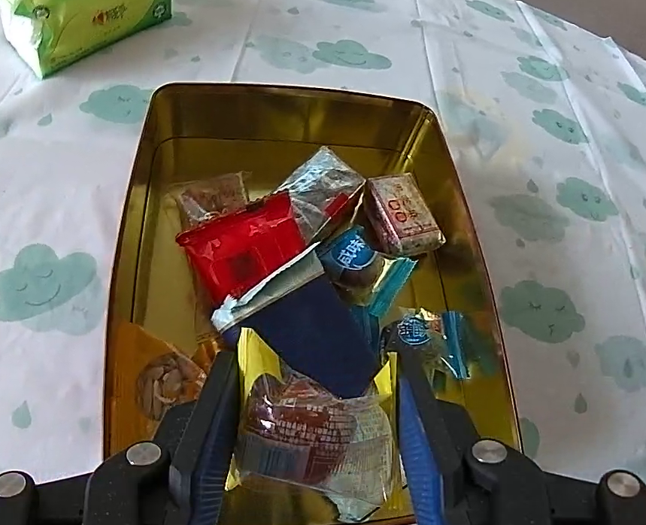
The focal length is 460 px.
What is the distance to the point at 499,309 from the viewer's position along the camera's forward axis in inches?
10.76

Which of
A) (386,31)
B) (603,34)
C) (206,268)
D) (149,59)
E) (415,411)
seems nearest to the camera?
(415,411)

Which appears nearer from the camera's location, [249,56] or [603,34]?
[249,56]

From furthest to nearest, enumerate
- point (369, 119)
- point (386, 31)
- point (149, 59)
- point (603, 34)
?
point (603, 34)
point (386, 31)
point (149, 59)
point (369, 119)

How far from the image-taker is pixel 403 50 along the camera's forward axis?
0.396 metres

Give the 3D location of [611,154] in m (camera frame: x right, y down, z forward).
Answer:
(0.290, -0.106, 0.391)

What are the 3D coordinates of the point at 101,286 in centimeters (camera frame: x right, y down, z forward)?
(-12.0, 1.4, 23.1)

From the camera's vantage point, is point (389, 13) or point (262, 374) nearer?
point (262, 374)

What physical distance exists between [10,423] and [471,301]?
0.246 meters

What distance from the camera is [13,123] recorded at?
27.1cm

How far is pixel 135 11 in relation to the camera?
1.044 feet

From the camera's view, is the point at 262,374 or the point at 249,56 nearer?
the point at 262,374

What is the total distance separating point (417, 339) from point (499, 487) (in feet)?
0.527

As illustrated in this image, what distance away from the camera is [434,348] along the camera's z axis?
0.751 ft

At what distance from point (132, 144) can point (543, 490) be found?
29.6cm

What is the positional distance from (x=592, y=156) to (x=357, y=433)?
15.65 inches

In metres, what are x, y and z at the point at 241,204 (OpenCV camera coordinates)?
(-0.044, -0.031, 0.247)

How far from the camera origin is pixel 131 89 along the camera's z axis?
1.007 feet

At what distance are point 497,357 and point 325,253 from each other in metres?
0.104

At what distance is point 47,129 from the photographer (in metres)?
0.274

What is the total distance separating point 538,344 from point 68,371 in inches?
10.67

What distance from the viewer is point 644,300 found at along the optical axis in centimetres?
30.4

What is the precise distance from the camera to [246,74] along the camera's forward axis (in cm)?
33.5
